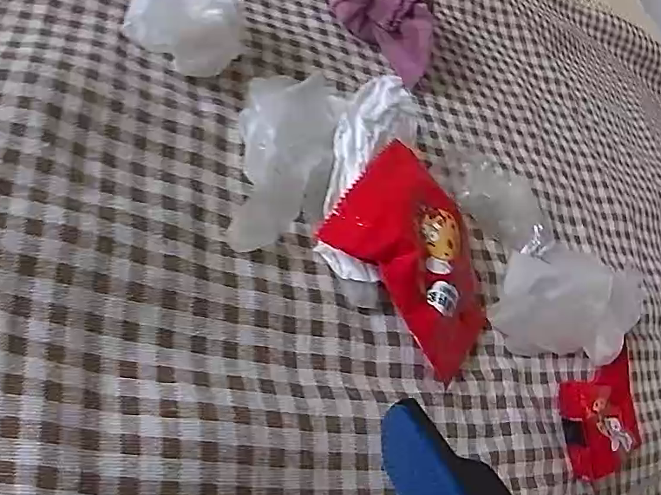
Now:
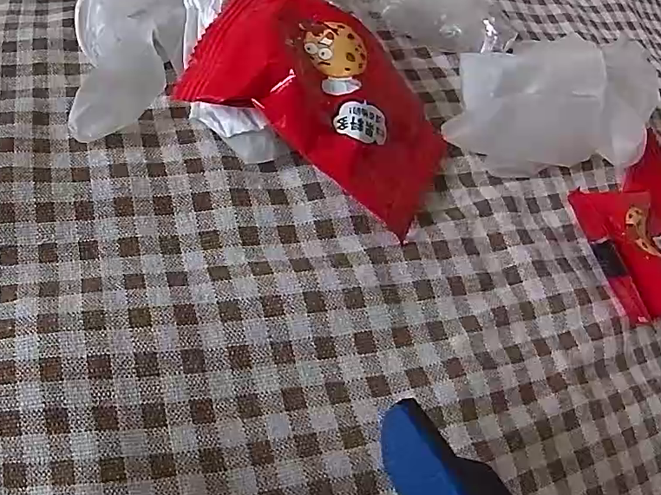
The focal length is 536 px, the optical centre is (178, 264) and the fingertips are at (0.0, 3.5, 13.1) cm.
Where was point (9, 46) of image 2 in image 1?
[170, 125]
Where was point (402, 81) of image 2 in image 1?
[469, 264]
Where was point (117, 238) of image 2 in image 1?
[253, 345]
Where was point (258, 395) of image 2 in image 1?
[343, 491]
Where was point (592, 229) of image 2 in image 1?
[567, 408]
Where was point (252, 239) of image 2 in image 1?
[347, 368]
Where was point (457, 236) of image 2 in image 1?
[477, 393]
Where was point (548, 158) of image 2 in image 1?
[549, 345]
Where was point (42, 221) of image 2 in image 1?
[197, 315]
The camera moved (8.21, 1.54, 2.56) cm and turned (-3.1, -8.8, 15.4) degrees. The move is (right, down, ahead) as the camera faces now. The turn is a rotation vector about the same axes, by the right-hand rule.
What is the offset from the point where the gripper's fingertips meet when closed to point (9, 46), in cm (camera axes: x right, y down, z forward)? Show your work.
In image 1: (170, 125)
Lens distortion: too large to triangulate
Depth by eye ≈ 19.9 cm
Right of the camera ≈ -6.9 cm
Down from the camera ≈ -9.0 cm
Offset = (right, down, depth) − fingertips = (-6.9, -9.0, 19.9) − (0.0, 3.5, 13.1) = (-6.9, -12.5, 6.8) cm
Would the fingertips close on that exact spot? no
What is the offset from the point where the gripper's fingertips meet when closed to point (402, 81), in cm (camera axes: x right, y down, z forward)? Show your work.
In image 1: (469, 264)
Lens distortion: too large to triangulate
Depth by eye ≈ 17.1 cm
Right of the camera ≈ 8.0 cm
Down from the camera ≈ -6.5 cm
Offset = (right, down, depth) − fingertips = (8.0, -6.5, 17.1) − (0.0, 3.5, 13.1) = (8.0, -10.0, 4.0) cm
Would the fingertips close on that exact spot? no
